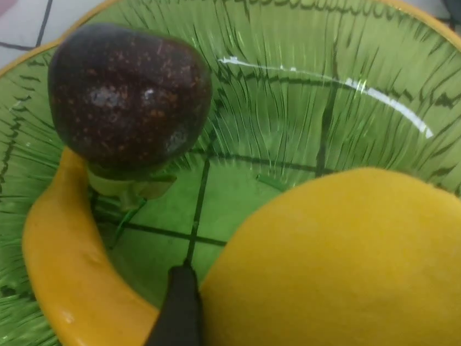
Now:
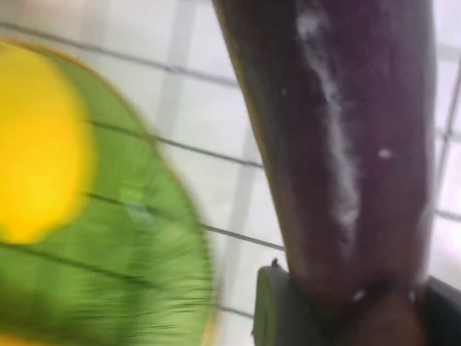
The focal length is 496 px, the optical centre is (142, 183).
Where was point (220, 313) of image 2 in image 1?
out of view
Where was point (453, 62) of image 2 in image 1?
out of view
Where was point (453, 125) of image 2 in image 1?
out of view
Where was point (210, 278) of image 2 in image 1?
out of view
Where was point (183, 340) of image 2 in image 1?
out of view
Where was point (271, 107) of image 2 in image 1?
moved
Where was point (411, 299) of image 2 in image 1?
on the gripper
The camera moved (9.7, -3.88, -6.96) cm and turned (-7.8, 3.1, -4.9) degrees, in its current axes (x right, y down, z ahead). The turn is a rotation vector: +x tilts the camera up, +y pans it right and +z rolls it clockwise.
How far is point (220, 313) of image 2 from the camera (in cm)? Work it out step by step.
Same point in image 1: out of view, so can't triangulate
Estimated depth ≈ 28.2 cm
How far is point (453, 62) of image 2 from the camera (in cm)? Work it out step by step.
Same point in image 1: out of view, so can't triangulate
Estimated depth ≈ 27.4 cm
